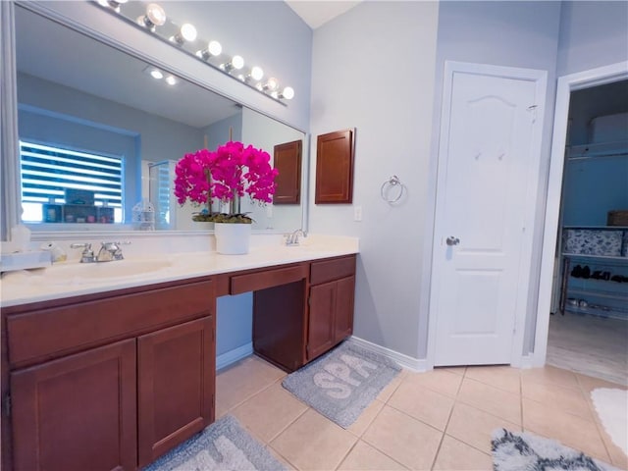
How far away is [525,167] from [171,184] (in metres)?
2.33

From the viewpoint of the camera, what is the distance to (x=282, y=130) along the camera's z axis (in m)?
2.14

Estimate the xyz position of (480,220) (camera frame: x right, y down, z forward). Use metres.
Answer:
(1.18, -0.11, 1.80)

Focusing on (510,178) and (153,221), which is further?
(510,178)

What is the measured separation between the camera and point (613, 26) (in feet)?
5.25

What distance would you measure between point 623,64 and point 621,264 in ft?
8.86

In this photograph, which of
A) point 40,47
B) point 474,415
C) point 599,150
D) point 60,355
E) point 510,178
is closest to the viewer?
point 60,355

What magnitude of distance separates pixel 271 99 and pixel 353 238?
4.22 ft

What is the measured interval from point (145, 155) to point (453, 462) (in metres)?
2.13

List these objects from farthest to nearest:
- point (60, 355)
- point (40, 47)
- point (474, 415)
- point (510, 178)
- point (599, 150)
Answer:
point (599, 150) > point (510, 178) > point (474, 415) > point (40, 47) > point (60, 355)

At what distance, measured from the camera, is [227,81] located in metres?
1.70

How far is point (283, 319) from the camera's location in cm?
180

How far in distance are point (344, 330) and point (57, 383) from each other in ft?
5.49

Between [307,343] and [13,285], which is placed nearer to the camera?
[13,285]

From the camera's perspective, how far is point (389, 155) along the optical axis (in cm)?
190

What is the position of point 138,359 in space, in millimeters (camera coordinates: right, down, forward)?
(-637, 451, 925)

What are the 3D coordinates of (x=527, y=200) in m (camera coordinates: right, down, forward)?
(1.50, -0.24, 1.79)

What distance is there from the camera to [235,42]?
1.71 m

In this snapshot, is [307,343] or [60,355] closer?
[60,355]

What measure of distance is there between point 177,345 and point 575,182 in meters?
4.73

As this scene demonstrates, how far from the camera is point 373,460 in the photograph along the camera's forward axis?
44.6 inches

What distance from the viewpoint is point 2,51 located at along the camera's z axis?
0.97 meters

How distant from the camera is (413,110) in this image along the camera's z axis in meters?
1.78
